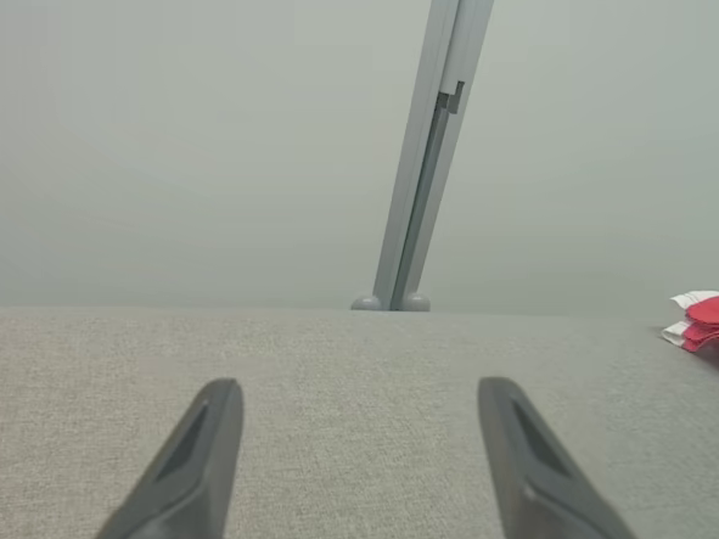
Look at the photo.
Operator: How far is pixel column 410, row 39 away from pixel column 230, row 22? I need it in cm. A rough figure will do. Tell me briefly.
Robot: I'd say 19cm.
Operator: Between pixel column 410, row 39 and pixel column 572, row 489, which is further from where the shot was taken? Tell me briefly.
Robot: Pixel column 410, row 39 is further.
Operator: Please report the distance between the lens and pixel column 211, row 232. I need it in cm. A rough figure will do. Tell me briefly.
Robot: 69cm from the camera.
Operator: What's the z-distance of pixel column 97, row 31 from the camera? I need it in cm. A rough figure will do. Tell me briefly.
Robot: Estimated at 59cm.
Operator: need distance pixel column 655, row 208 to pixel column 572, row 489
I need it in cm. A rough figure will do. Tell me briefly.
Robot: approx 88cm
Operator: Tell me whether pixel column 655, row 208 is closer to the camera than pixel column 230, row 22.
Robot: No.
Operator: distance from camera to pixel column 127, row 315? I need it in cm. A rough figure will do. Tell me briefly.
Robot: Its depth is about 39cm.
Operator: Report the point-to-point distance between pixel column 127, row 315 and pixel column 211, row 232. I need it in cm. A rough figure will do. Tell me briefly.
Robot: Roughly 31cm.
